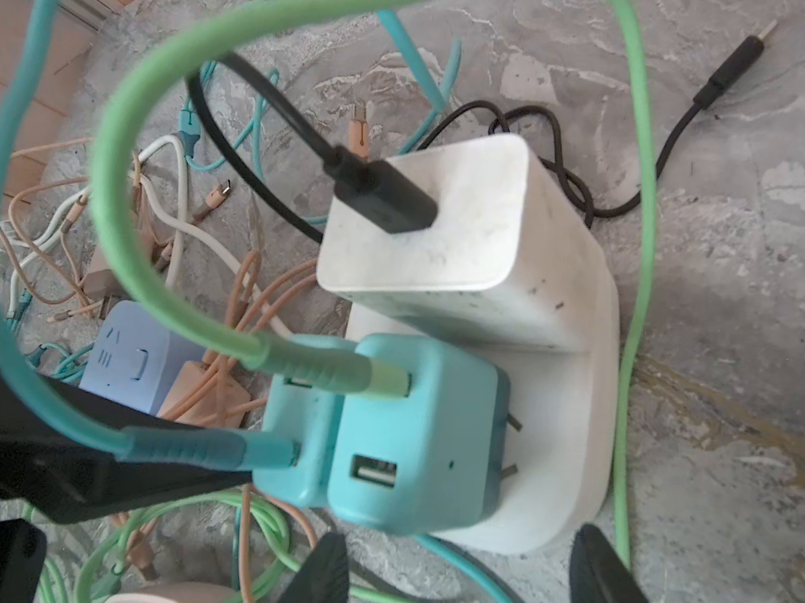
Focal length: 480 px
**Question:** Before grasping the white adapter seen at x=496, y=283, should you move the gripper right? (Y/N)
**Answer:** Y

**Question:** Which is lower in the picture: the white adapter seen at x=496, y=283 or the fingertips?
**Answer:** the fingertips

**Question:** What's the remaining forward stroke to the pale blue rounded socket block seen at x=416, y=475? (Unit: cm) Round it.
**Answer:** 1 centimeter

